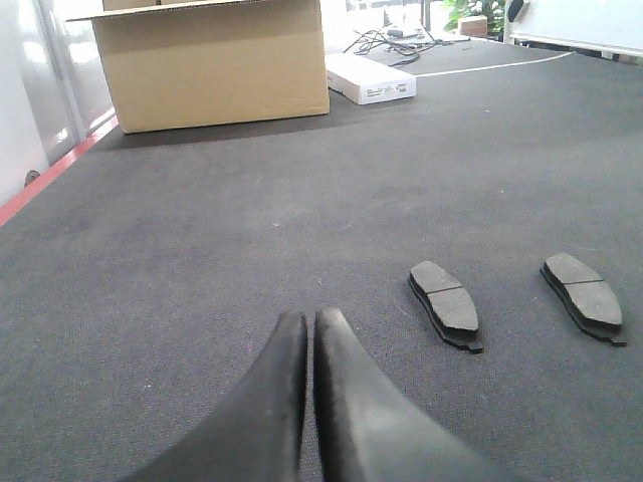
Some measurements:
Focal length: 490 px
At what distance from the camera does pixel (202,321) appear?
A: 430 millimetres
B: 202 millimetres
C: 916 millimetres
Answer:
A
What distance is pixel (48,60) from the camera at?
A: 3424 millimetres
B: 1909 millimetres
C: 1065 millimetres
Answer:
C
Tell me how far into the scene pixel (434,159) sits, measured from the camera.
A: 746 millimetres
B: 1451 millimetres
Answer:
A
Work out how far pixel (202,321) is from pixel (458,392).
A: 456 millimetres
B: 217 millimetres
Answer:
B
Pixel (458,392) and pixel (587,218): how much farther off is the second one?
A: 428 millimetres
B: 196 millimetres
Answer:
B
